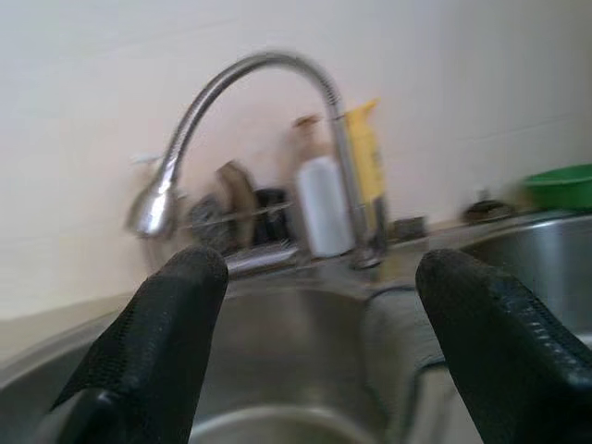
What's the distance to the spot at [562, 237] from the camera position? Answer in centimeters.
=> That's 45.0 cm.
What's the distance to the spot at [454, 234] from the camera position? Answer in centimeters.
=> That's 50.2 cm.
What's the distance to the spot at [209, 202] from the camera position? Answer in centimeters.
=> That's 49.1 cm.
What's the distance to the spot at [243, 202] from the camera position? Answer in centimeters.
=> That's 47.9 cm.
What's the distance to the spot at [210, 416] from the camera position? Answer in centimeters.
=> That's 44.4 cm.
What's the distance to the spot at [428, 307] from the camera position? Answer in centimeters.
=> That's 9.7 cm.
How far off is the spot at [364, 104] from whoever took this picture? Answer in centimeters.
=> Around 52.1 cm.
Could you tell me how far apart the spot at [210, 416] and the spot at [209, 202] really are? Answer in centimeters.
=> Around 26.2 cm, point to point.
